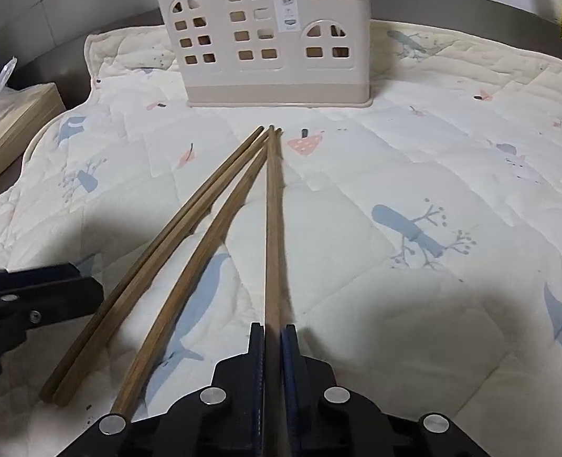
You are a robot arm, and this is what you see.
**Along the optical axis, what's the offset from the spot at pixel (122, 360) to the spot at pixel (151, 89)?
(A) 11.7 cm
(B) 49.0 cm
(C) 5.7 cm
(D) 23.9 cm**
(D) 23.9 cm

**Can you tell how far the spot at pixel (106, 307) is from the camera?
(A) 5.7 cm
(B) 9.2 cm
(C) 14.8 cm**
(C) 14.8 cm

**How far from the camera would you say the spot at pixel (267, 452) is?
(A) 9.6 cm
(B) 14.9 cm**
(A) 9.6 cm

